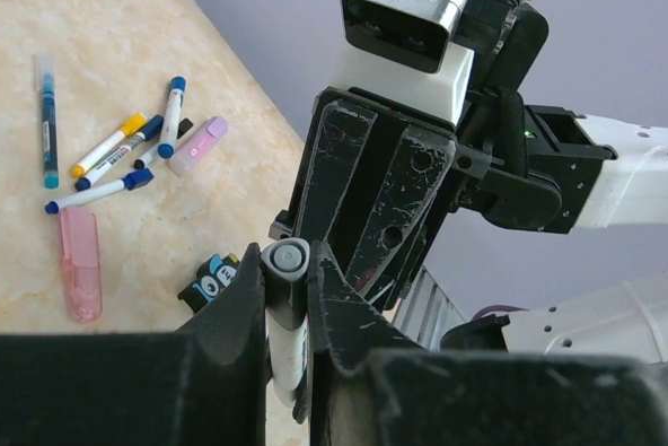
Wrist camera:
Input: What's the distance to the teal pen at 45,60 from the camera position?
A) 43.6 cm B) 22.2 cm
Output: A
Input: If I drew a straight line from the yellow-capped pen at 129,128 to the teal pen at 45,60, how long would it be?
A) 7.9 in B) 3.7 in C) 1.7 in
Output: B
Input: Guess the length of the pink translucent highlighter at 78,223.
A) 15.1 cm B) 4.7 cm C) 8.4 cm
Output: C
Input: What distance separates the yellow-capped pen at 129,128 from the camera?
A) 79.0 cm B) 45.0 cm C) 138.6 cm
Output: B
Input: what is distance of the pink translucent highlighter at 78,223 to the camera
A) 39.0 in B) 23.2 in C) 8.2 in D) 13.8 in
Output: D
